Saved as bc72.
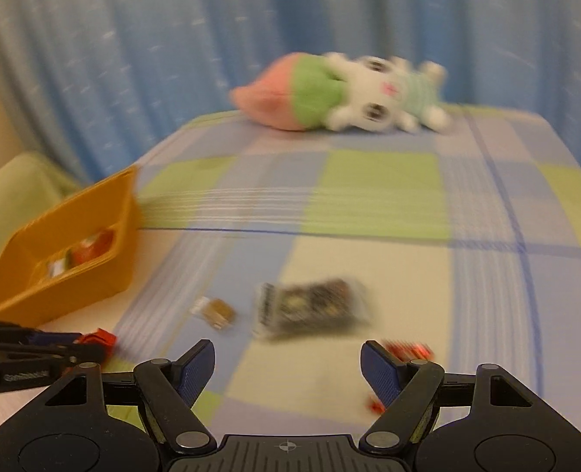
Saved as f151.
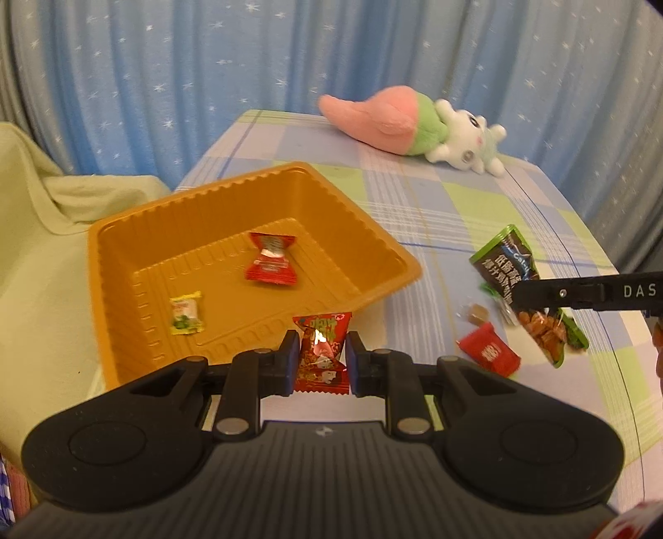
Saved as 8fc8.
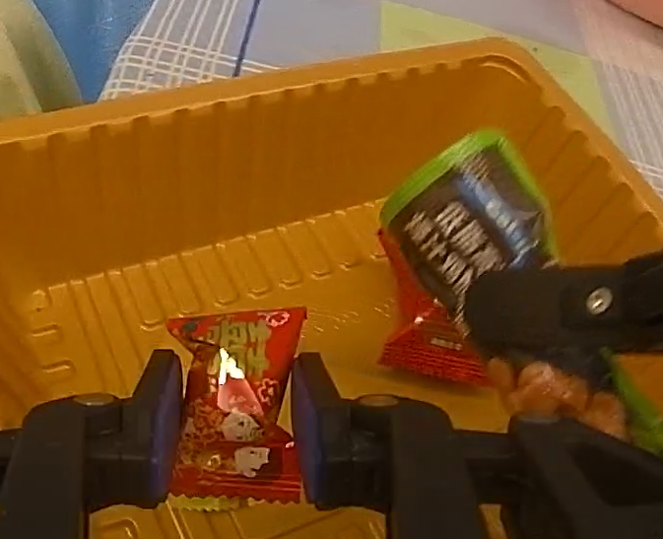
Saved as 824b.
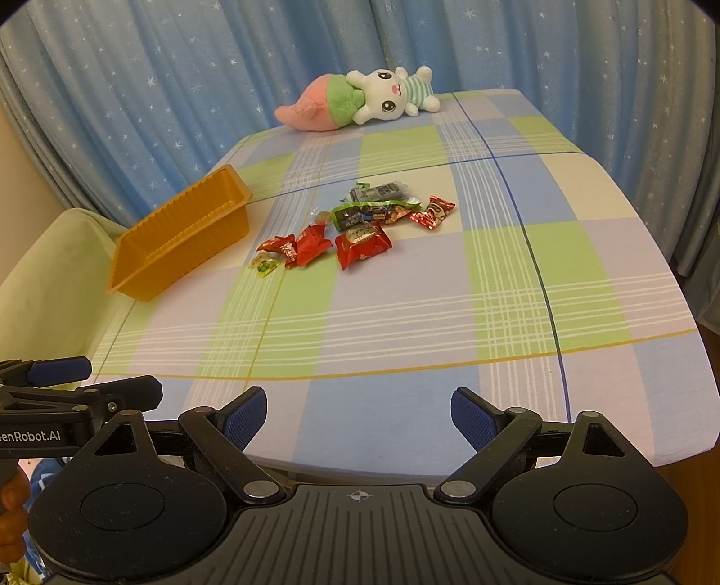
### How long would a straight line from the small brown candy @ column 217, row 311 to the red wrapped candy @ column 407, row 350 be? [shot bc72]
152 millimeters

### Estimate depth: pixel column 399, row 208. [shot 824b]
397 millimeters

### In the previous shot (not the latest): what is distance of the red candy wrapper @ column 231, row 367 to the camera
152 millimeters

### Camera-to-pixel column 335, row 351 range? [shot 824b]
317 millimeters

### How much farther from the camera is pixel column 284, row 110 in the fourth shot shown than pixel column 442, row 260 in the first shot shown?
456 millimeters

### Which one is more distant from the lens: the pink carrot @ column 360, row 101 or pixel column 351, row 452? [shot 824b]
the pink carrot @ column 360, row 101

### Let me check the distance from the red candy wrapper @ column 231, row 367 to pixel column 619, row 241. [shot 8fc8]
207 millimeters

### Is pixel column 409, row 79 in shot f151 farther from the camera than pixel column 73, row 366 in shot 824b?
yes

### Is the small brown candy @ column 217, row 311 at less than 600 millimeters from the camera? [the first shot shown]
yes

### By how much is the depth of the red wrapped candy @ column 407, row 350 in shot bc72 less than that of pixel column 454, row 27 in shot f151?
310 millimeters

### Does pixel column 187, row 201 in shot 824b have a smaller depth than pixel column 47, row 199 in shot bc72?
yes

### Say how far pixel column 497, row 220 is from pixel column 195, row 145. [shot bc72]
531 millimeters

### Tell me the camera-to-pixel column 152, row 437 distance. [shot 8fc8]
102 millimeters

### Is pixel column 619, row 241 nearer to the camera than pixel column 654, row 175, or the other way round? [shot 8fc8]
pixel column 619, row 241

